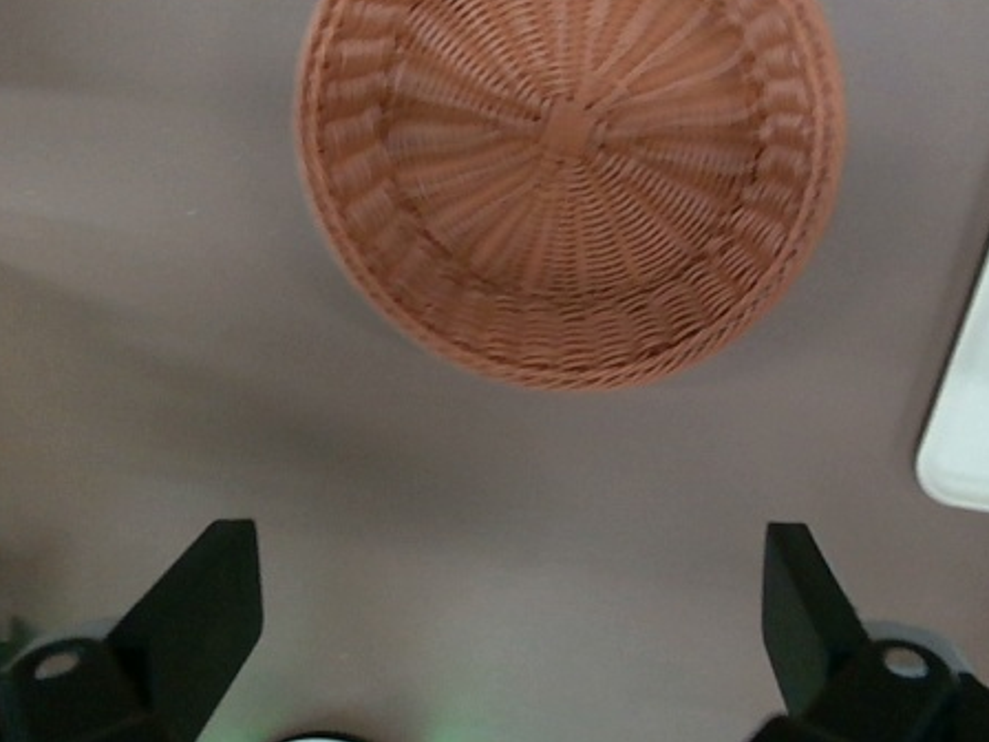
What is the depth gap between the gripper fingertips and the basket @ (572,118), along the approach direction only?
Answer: 34.9 centimeters.
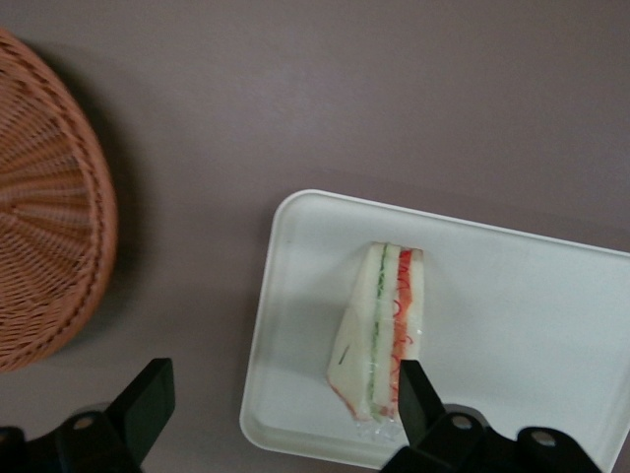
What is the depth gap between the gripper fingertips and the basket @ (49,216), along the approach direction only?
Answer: 17.8 centimeters.
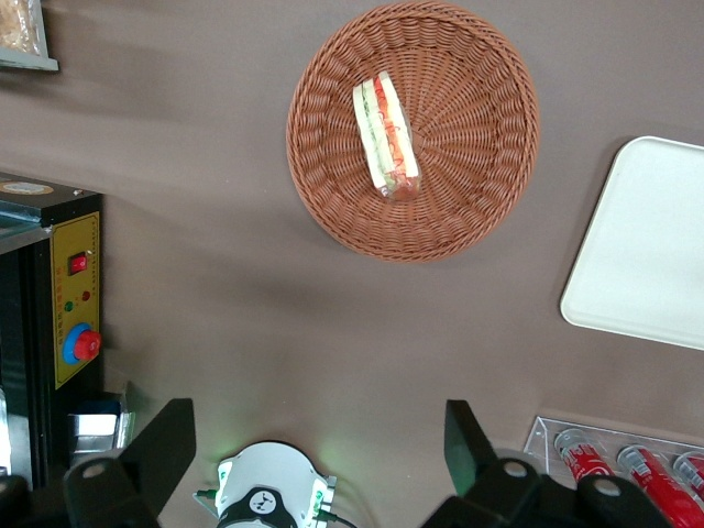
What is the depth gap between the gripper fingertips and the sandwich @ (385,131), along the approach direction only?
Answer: 32.6 centimeters.
